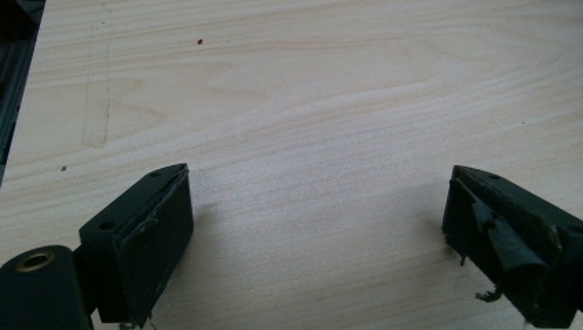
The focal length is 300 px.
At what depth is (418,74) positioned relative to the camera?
6.57 inches

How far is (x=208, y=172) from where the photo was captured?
0.140m

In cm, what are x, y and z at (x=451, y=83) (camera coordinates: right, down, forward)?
(8.8, -4.5, 16.4)

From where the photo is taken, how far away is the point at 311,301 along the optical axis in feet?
0.378

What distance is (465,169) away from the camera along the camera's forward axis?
0.091 meters

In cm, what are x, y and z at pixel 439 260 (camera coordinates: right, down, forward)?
(6.1, 3.9, 12.2)

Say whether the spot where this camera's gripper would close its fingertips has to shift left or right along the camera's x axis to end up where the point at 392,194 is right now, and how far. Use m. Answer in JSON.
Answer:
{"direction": "right", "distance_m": 0.036}

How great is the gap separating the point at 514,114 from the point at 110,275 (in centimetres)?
18.7

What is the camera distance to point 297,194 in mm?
135

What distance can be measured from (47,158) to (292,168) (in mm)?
118

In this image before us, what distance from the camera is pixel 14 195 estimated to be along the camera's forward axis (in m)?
0.133

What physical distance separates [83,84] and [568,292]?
21.1cm

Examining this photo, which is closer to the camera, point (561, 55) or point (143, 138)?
point (143, 138)

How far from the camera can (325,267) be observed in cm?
12.1

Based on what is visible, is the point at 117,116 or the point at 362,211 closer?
the point at 362,211

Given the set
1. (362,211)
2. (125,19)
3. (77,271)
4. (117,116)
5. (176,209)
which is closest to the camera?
(77,271)

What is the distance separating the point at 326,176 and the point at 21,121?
15.8 cm

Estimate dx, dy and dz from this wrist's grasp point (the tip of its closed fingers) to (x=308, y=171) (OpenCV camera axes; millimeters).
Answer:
(-2, -5, 27)

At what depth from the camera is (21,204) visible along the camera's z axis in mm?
132

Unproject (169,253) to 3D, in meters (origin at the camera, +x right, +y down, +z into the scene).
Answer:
(-0.034, 0.025, 0.083)

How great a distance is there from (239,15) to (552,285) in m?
0.196

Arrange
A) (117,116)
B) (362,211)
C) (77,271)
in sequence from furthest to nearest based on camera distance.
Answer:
(117,116), (362,211), (77,271)

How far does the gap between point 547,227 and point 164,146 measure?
0.145 meters

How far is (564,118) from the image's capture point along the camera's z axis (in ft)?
0.504

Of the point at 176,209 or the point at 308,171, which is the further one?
the point at 308,171

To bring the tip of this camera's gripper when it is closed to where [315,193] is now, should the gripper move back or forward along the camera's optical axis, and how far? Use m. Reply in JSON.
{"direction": "forward", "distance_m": 0.022}

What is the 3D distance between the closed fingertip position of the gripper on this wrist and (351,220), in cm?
2.9
